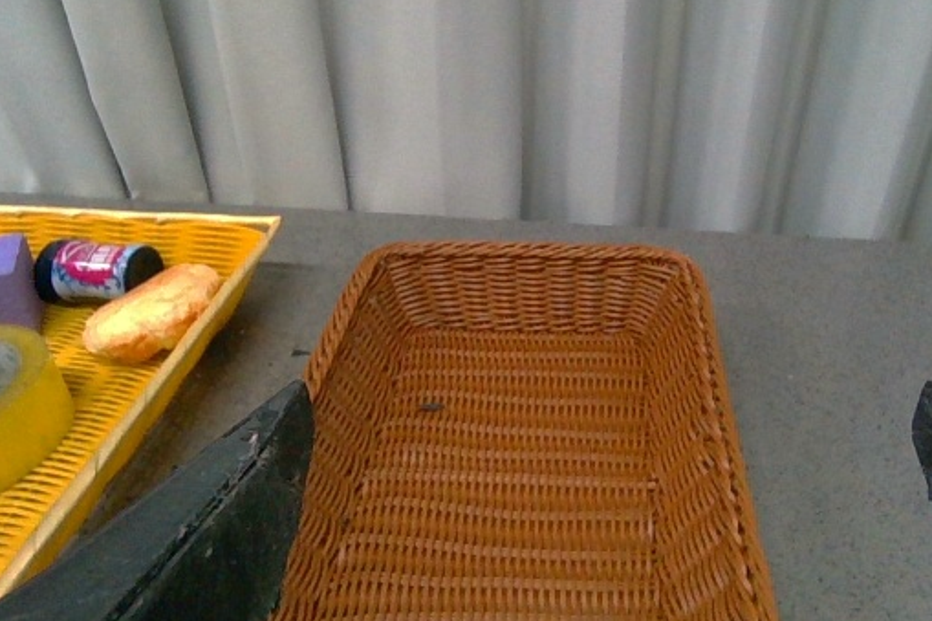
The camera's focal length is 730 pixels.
Looking through the wrist camera, do I go up or down to face the basket seen at (528, 491) head-on?
[1] up [2] down
2
Estimate the left/right move needed to align the gripper with the basket seen at (528, 491).
Left: 1.5 centimetres
Determine the axial distance between the fingertips and the basket seen at (528, 491).
[1] 93.5 centimetres [2] 20.6 centimetres [3] 43.9 centimetres
2
